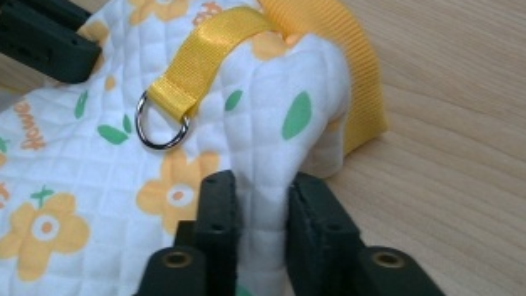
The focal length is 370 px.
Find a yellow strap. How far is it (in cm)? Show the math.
Pixel: (177, 89)
Endpoints: (161, 106), (253, 10)
Span in pixels = sqrt((253 - 161)^2 + (106 - 10)^2) = 133 px
Real span: about 4.6 cm
Depth = focal length * real span / span in pixels = 370 * 4.6 / 133 = 12.8 cm
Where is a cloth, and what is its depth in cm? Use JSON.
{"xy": [44, 204], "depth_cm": 11.9}
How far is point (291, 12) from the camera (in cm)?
13.0
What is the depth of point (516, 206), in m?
0.131
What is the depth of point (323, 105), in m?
0.105
